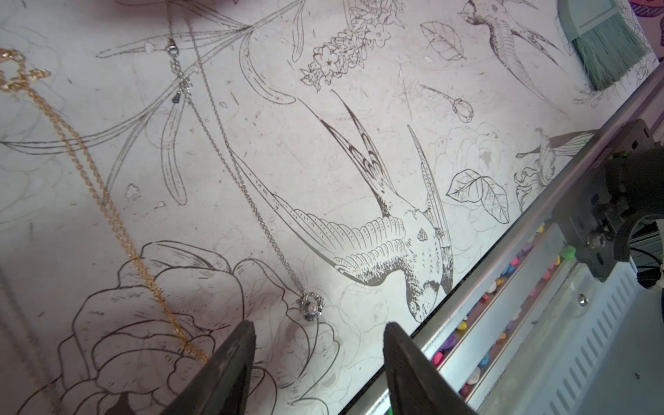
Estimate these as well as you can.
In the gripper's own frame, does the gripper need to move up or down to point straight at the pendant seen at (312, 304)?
down
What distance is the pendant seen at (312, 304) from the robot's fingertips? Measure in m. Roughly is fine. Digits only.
0.04
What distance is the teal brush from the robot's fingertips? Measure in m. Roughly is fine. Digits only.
0.43
